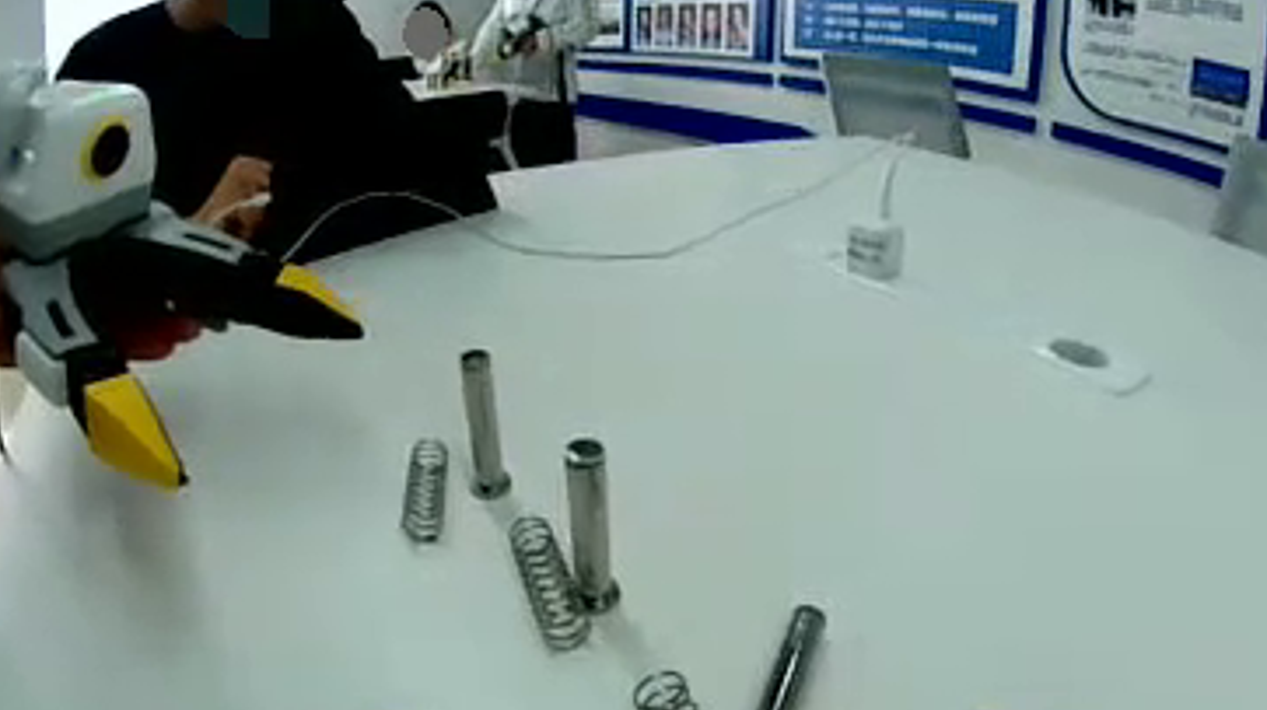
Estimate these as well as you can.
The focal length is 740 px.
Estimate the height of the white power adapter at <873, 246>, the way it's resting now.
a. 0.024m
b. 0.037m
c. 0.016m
b
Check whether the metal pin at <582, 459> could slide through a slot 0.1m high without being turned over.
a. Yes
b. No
a
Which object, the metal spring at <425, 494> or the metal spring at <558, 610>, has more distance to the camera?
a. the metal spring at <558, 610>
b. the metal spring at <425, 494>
b
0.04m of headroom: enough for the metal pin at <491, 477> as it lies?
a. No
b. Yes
a
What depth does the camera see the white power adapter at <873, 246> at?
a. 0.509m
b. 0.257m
a
